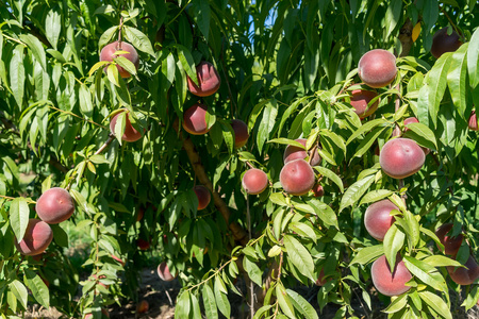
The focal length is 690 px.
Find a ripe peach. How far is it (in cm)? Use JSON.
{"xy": [401, 157], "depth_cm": 104.1}
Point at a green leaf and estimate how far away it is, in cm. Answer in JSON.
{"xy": [458, 79], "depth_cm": 96.8}
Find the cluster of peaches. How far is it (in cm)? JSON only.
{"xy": [48, 216], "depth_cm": 122.9}
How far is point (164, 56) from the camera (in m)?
1.25
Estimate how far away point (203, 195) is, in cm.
155.3
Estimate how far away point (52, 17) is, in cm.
136.8
